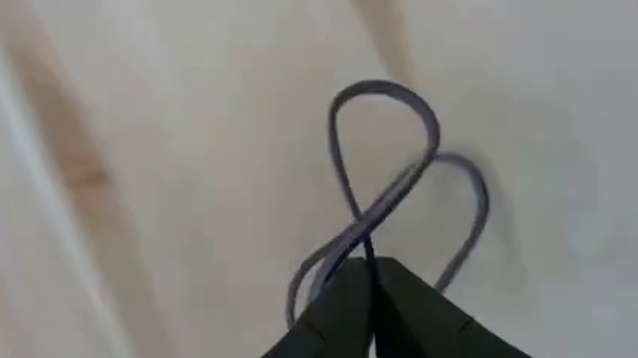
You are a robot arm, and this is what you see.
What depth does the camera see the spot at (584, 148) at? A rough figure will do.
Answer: 14 cm
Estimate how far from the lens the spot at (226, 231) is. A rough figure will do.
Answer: 14 cm
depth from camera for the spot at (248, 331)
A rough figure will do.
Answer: 14 cm
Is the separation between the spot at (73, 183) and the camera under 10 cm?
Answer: Nope
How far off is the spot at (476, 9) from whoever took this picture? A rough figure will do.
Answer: 14 cm
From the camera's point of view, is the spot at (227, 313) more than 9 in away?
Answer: Nope
